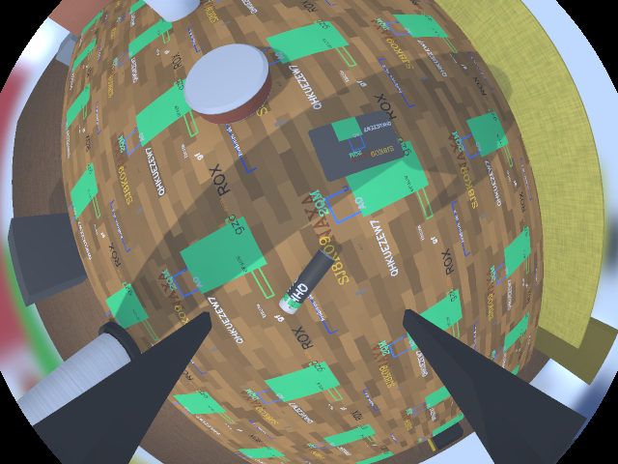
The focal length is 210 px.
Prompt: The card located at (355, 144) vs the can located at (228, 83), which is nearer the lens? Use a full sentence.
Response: Looking at the card located at (355, 144) and the can located at (228, 83), what sits nearer the lens is the can.

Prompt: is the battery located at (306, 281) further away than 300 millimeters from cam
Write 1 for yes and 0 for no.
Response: 0

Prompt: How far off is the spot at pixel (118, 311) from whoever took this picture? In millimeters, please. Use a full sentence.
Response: Looking through the camera, the spot at pixel (118, 311) is about 200 millimeters away.

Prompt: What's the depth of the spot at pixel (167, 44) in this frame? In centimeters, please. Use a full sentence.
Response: Relative to the camera, the spot at pixel (167, 44) sits at a depth of 16 centimeters.

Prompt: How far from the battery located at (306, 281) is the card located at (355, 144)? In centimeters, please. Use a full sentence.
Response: Taking depth into account, the card located at (355, 144) and the battery located at (306, 281) are 14 centimeters apart.

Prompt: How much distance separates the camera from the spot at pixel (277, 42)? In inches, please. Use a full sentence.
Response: Looking through the camera, the spot at pixel (277, 42) is about 7 inches away.

